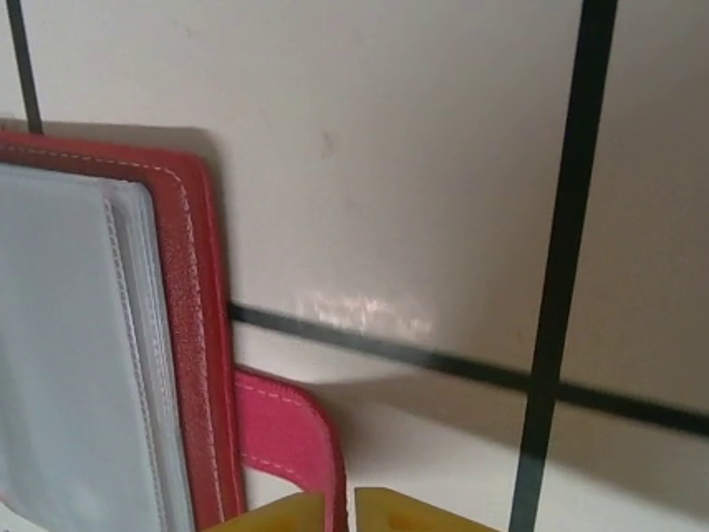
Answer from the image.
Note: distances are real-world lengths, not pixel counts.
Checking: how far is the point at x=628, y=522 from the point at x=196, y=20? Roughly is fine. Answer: That's roughly 10 centimetres.
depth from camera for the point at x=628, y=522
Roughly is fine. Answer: Looks like 10 centimetres.
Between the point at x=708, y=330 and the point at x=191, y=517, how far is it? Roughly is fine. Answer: It's about 10 centimetres.
